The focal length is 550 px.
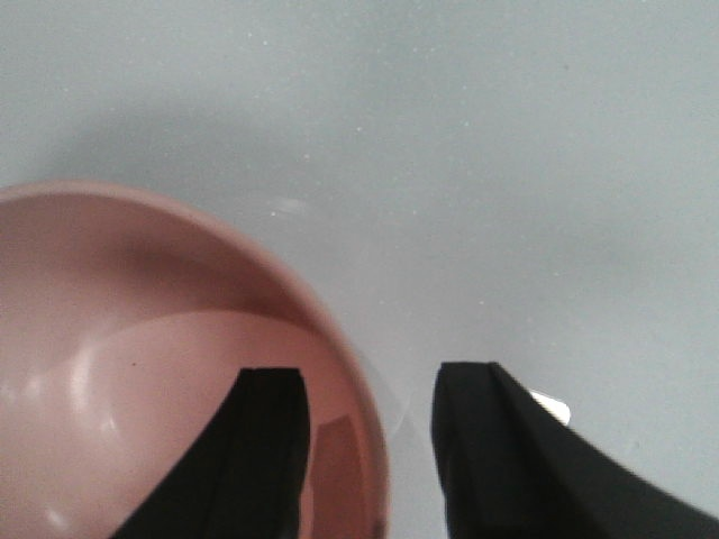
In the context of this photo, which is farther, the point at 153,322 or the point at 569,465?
the point at 153,322

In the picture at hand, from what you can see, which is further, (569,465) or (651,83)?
(651,83)

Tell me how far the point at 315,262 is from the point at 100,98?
8.2 centimetres

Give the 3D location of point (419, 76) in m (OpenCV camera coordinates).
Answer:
(0.019, -0.053, 0.163)

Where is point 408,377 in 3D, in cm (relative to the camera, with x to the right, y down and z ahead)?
(1.6, 3.7, 17.1)

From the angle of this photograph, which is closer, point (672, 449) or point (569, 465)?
point (569, 465)

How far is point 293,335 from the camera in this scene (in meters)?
0.153

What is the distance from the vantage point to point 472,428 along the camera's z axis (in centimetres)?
9.4

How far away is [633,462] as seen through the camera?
0.163 meters

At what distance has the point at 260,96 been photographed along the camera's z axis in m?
0.166

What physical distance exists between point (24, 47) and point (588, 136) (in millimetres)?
172

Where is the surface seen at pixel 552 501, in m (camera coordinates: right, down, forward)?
(0.028, 0.035, 0.079)

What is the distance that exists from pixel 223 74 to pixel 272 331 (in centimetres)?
7.8

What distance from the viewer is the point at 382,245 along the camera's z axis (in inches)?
6.62

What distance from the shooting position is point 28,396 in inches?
6.09

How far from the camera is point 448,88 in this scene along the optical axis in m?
0.162

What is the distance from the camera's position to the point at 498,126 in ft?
0.527

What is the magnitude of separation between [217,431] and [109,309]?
81 mm

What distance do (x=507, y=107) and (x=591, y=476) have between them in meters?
0.111

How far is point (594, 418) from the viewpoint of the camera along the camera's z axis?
164mm

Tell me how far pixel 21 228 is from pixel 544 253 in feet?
0.445
